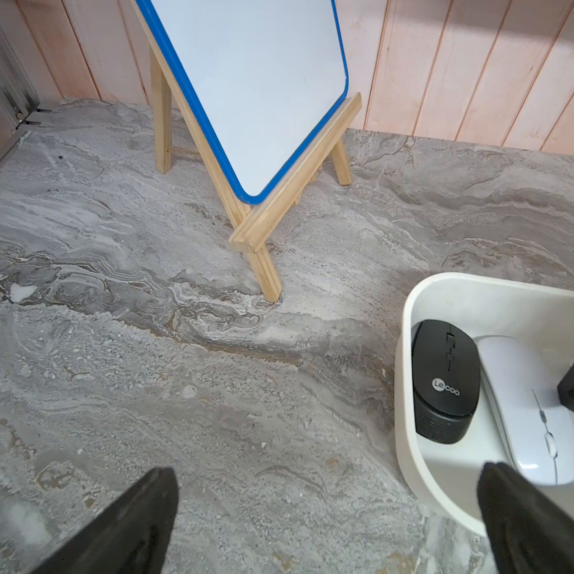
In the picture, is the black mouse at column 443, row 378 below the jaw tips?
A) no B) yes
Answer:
A
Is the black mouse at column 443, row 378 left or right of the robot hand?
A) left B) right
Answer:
B
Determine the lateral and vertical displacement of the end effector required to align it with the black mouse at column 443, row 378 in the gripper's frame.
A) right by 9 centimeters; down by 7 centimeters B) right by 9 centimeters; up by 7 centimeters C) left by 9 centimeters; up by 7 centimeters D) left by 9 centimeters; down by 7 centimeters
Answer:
A
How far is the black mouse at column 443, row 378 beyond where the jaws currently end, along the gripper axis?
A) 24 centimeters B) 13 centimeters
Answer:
B
